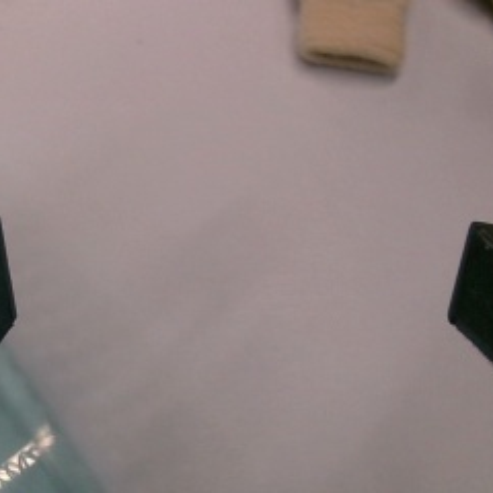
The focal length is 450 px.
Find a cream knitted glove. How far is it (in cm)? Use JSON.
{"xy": [352, 29], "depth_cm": 29.5}
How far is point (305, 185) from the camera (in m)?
0.262
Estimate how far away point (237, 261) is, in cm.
23.8
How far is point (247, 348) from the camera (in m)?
0.218
